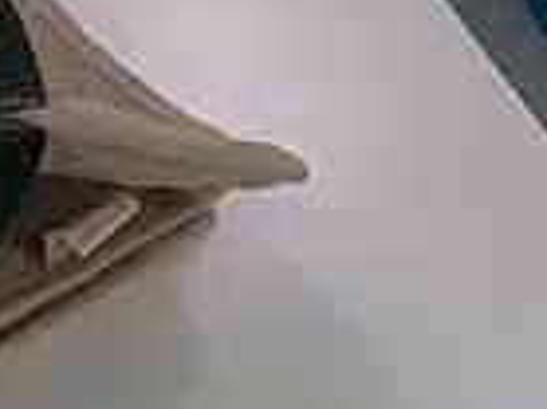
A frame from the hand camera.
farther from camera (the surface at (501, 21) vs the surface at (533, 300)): The surface at (501, 21)
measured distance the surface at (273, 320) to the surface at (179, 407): 1.8 inches
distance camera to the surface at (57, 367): 10.5 inches
